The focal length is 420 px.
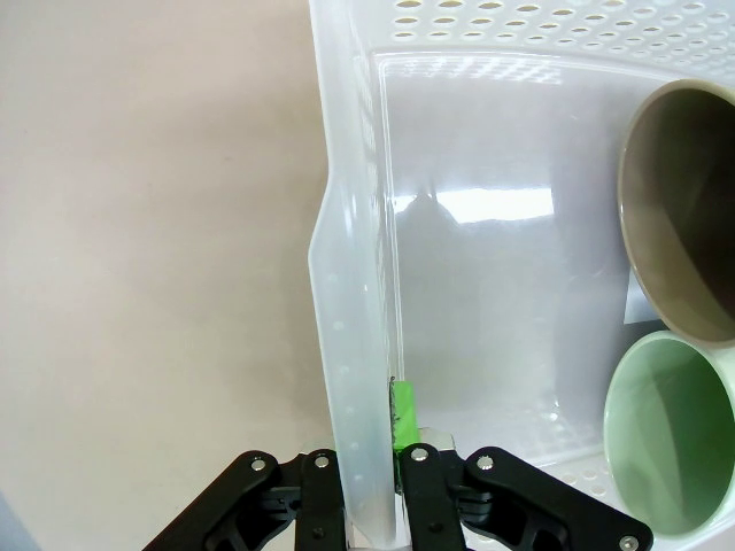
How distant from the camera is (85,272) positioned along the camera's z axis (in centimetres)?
15.6

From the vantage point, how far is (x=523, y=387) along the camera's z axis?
0.181 meters

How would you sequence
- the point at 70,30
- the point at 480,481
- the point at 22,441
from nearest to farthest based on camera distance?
the point at 480,481, the point at 70,30, the point at 22,441

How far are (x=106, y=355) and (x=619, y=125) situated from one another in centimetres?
25.6

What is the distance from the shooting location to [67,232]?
0.149 m

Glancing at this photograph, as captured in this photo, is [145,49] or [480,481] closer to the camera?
[480,481]

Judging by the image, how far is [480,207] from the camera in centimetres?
15.9

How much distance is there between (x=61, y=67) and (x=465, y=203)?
18.6cm

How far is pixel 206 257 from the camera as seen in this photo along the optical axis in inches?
6.31

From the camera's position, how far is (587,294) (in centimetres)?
17.1

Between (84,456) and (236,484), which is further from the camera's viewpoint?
(84,456)

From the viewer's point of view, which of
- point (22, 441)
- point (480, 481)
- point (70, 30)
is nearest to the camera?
point (480, 481)

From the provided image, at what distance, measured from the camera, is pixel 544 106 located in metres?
0.149

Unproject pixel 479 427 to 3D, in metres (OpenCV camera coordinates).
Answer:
(0.058, 0.068, 0.186)

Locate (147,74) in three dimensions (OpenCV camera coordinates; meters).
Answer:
(-0.085, -0.085, 0.139)

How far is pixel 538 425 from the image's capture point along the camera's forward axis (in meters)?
0.187

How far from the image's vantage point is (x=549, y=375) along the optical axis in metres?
0.181

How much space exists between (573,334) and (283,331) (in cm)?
13.2

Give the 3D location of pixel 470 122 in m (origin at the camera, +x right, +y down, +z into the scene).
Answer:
(0.044, -0.063, 0.151)

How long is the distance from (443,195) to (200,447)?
161 millimetres

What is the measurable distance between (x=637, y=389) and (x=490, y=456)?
0.126 meters

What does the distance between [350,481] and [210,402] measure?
0.108m

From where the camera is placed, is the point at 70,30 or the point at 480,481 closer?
the point at 480,481
